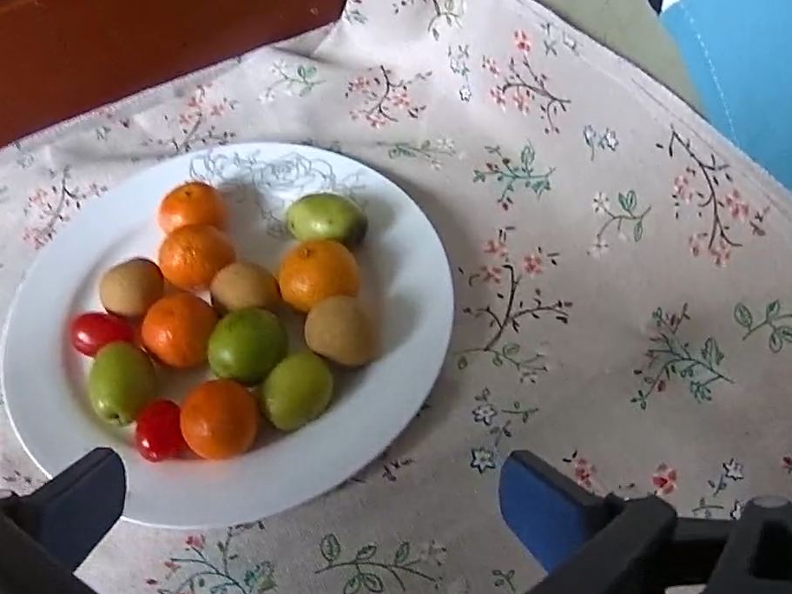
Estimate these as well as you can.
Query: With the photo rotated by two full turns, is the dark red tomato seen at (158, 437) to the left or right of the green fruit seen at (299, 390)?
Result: Left
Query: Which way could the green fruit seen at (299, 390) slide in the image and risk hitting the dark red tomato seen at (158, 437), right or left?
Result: Left
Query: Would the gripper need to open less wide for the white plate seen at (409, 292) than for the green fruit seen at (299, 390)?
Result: No
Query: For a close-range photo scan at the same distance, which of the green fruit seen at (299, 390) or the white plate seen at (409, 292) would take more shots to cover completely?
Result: The white plate
